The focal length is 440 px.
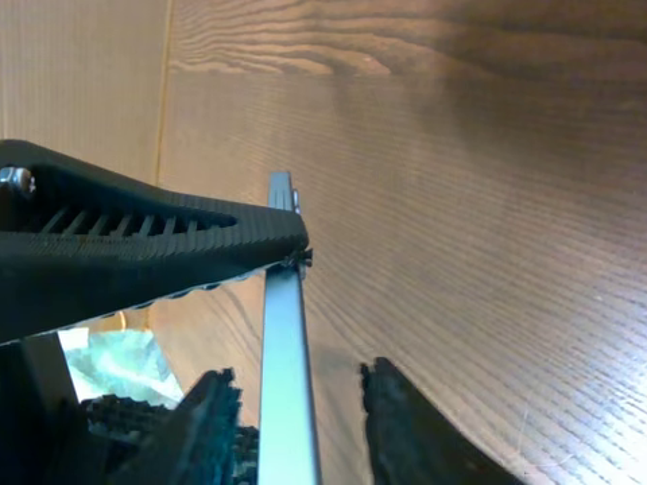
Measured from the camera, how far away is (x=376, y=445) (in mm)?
67

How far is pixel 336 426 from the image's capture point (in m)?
0.318

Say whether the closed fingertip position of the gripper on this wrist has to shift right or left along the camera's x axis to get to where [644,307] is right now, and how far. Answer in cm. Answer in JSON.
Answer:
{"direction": "right", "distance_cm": 12.5}

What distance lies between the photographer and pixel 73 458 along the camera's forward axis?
12.7 centimetres

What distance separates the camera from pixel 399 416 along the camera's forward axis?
7.2 cm

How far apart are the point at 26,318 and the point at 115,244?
17 millimetres

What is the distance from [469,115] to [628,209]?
0.085 meters

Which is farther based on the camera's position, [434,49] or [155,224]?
[434,49]

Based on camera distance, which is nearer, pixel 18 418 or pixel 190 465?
pixel 190 465

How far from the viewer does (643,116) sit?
16.8 cm

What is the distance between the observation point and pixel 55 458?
126mm

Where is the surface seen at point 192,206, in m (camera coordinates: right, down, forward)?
(-0.028, -0.008, 0.091)

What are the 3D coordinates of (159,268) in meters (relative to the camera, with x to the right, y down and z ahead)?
(-0.028, 0.004, 0.071)

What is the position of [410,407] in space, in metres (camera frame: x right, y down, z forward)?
(0.014, 0.027, 0.074)

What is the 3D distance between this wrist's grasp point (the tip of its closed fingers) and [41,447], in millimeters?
82

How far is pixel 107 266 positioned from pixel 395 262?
21.7 centimetres

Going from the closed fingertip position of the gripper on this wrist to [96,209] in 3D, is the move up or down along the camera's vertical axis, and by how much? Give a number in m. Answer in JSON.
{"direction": "up", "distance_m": 0.042}

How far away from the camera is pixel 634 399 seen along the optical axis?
172 mm

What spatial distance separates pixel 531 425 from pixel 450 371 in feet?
0.148

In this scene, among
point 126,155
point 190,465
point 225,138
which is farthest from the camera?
point 126,155

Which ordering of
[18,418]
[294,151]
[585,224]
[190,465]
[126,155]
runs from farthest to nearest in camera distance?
[126,155], [294,151], [585,224], [18,418], [190,465]

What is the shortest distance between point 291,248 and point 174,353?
61.9 centimetres

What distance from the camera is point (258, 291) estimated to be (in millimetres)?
416

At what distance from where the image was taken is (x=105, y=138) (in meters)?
0.643

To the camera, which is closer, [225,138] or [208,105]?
[225,138]

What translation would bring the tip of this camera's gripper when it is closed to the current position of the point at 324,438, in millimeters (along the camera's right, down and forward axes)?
(9, 113, 236)

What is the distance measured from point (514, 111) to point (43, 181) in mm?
194
